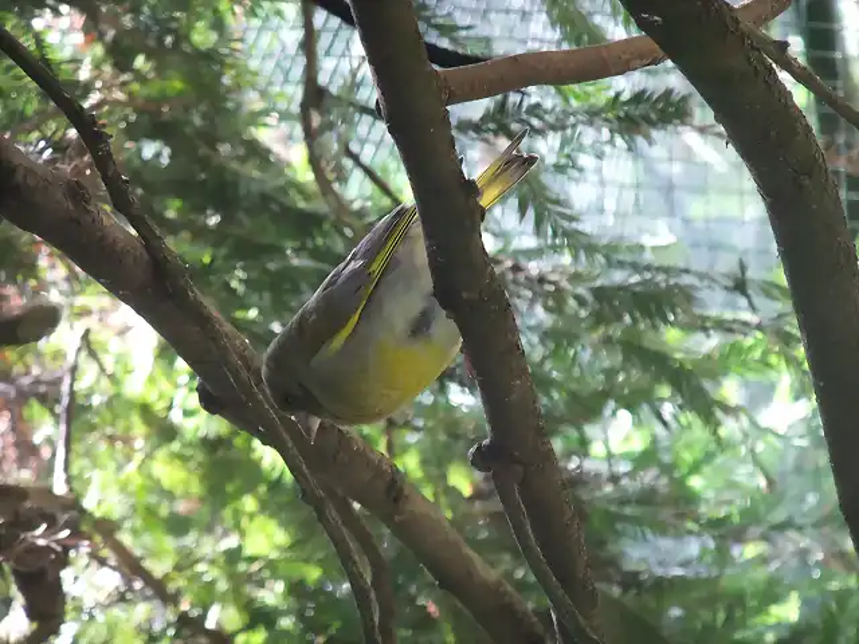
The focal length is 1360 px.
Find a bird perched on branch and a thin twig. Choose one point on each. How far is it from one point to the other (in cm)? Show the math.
Bird perched on branch: pixel (376, 321), depth ~ 48.1 cm
Thin twig: pixel (67, 416), depth ~ 62.2 cm
Difference across the image ~ 15.3 cm
Depth difference = 62.2 - 48.1 = 14.1 cm
Total distance = sqrt(difference across the image**2 + depth difference**2) = sqrt(15.3**2 + 14.1**2) = 20.8 cm
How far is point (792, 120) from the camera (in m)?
0.368
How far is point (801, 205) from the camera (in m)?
0.381
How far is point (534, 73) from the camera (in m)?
0.392
